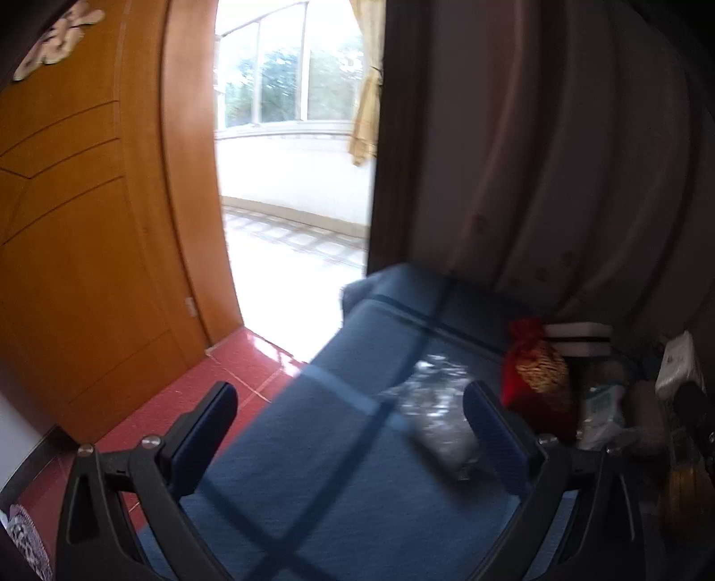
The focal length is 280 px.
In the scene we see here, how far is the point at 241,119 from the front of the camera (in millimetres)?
2155

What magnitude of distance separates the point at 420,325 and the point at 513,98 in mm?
214

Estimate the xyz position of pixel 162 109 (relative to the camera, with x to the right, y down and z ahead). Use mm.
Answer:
(-578, -607, 521)

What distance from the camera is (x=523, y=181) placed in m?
0.188

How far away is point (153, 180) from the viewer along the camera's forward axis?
2.043 feet

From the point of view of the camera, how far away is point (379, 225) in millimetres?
351

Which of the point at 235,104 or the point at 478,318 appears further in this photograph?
the point at 235,104

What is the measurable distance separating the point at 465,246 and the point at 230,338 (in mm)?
1207

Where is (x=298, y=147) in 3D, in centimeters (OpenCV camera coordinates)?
(-45.6, -139.4, 208.2)

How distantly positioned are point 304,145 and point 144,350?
6.652 ft

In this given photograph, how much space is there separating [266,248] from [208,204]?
3.699ft

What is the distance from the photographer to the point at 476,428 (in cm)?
9.1

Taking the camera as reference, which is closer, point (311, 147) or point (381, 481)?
point (381, 481)

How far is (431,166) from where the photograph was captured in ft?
0.901

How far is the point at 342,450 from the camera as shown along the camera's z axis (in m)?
0.141

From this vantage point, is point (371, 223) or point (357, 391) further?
point (371, 223)

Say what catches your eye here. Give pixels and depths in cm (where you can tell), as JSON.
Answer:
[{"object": "curtain", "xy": [559, 170], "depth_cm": 15.9}, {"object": "dark band", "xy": [579, 338]}, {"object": "crinkled clear plastic bag", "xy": [440, 414]}]

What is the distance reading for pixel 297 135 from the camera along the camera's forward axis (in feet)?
6.629
